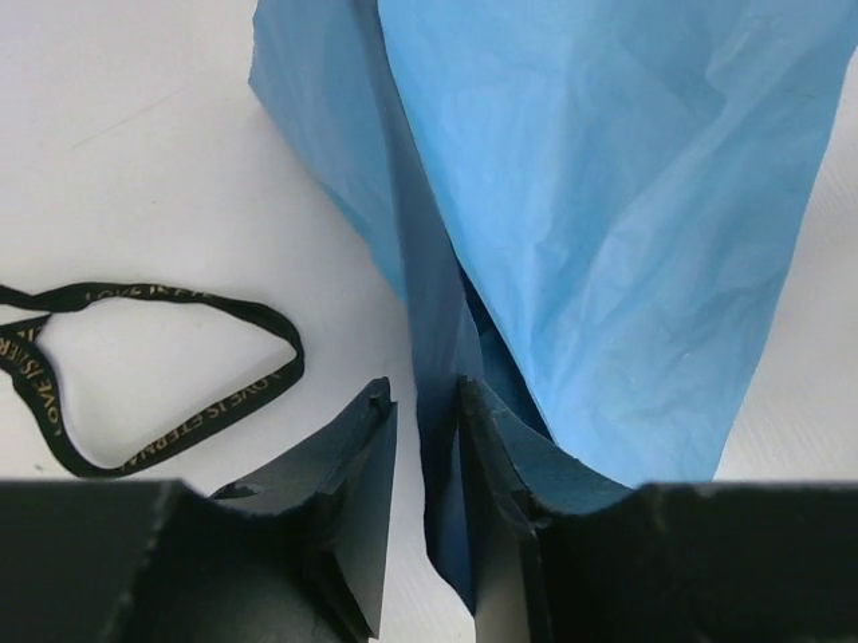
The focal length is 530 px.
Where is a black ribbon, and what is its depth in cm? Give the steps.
Location: (24, 362)
Opposite edges: (12, 380), (296, 380)
Span in the image = 296 - 12 = 284 px
Real span ≈ 17.4 cm
Depth = focal length * real span / span in the image = 530 * 17.4 / 284 = 32.5 cm
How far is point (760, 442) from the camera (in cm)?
30.9
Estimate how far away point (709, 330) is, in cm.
27.2
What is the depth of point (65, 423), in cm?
32.6
